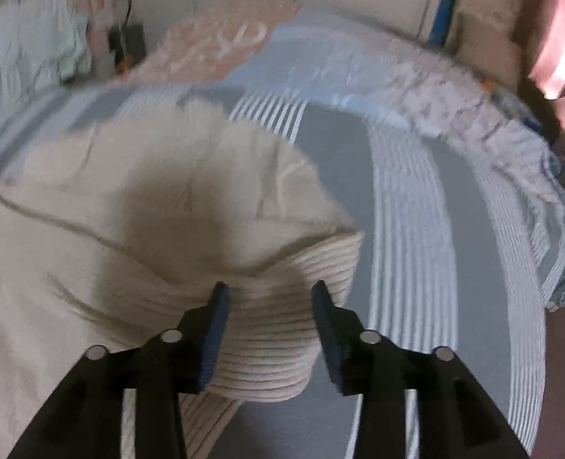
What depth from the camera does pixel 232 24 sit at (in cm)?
89.7

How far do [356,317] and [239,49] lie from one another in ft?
3.547

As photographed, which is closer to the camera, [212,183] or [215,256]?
[215,256]

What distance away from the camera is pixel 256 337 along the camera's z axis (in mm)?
137

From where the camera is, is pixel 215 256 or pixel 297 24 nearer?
pixel 215 256

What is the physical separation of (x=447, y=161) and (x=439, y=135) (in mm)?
246

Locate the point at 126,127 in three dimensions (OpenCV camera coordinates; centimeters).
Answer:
(-18.0, -11.9, 24.4)

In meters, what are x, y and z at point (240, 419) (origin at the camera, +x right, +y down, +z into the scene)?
(-0.025, 0.121, 0.131)

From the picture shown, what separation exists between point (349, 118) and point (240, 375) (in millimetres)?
320

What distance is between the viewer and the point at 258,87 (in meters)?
0.659

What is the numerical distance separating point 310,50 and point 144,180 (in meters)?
0.849

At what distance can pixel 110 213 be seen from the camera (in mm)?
197

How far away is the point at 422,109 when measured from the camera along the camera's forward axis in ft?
2.104

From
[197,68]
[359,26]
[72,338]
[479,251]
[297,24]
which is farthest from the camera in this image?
[359,26]

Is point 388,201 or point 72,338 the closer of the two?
point 72,338

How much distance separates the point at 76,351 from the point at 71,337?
0.013 metres

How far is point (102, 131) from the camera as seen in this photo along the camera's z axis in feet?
0.745

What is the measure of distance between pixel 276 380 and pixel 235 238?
10.4 cm

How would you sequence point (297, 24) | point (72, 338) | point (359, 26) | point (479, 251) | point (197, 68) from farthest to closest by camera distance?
point (359, 26) → point (297, 24) → point (197, 68) → point (479, 251) → point (72, 338)

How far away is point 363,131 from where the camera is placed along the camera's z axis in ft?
0.999

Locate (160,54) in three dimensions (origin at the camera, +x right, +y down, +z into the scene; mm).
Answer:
(-533, -783, 862)

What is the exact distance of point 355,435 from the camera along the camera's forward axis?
129 millimetres

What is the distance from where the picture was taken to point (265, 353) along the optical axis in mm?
135
